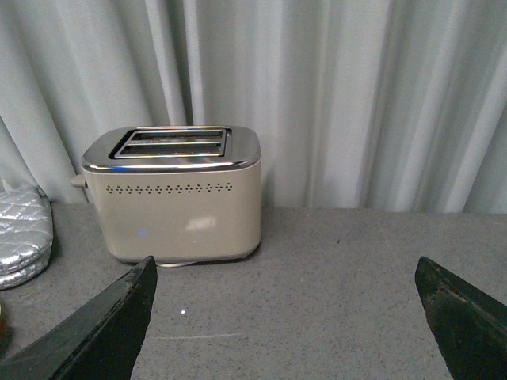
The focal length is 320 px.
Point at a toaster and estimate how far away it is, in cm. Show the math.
Location: (175, 190)
Endpoints: (91, 195), (260, 195)
Size in the image = 260 - 91 = 169 px
Physical size ≈ 23.5 cm
Depth = focal length * physical size / size in the image = 320 * 23.5 / 169 = 44.5 cm
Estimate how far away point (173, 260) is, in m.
0.49
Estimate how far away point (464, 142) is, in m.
0.58
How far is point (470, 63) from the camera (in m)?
0.52
